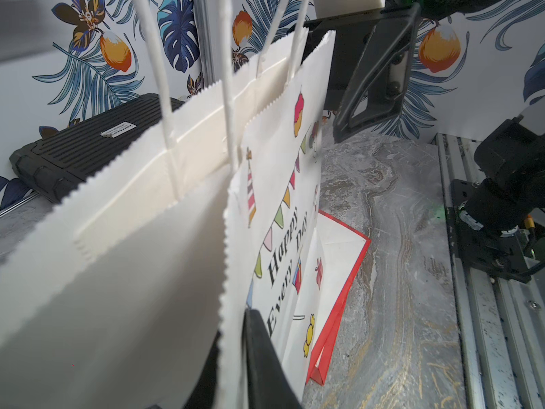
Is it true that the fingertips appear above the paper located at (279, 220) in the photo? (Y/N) N.
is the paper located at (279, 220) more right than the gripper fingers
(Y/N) Y.
